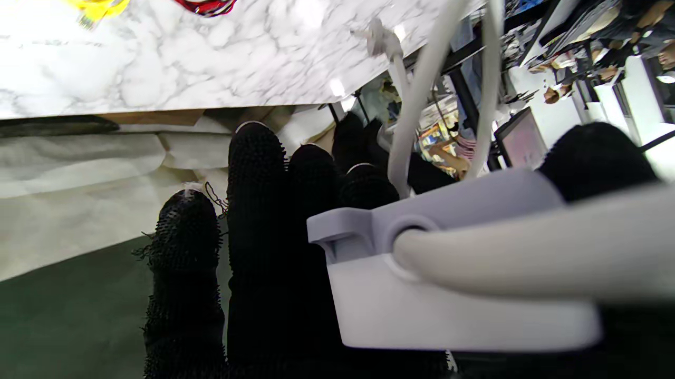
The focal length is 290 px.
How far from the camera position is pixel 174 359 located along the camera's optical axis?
8.2 centimetres

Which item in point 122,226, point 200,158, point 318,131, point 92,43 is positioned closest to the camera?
point 92,43

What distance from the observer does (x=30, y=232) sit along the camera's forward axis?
511mm

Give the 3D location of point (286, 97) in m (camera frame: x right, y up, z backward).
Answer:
(-0.101, 0.218, -0.653)

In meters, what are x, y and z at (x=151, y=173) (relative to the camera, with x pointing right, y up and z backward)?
(-0.447, 0.051, -0.718)

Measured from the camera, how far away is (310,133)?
1.336 meters

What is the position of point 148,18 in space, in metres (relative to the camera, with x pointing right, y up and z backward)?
(-0.180, 0.173, -0.282)

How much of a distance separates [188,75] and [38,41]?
0.170 m

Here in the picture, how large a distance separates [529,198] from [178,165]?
86.1 cm

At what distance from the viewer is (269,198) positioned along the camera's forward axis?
8.8cm

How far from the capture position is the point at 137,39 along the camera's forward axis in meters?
0.301

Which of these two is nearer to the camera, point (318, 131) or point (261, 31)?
point (261, 31)

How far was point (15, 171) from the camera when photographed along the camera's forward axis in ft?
1.739

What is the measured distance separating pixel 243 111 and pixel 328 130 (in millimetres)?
430

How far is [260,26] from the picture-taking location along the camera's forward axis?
1.217 feet

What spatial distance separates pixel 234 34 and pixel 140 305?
1.777 ft

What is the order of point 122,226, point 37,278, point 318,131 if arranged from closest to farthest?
point 37,278 < point 122,226 < point 318,131

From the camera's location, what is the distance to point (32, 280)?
1.595ft

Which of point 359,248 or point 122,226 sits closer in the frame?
point 359,248

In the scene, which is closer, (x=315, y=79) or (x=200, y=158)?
(x=315, y=79)

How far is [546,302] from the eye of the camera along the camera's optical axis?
4.9 centimetres

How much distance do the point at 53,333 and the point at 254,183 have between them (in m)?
0.634

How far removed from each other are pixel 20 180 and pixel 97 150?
5.86 inches
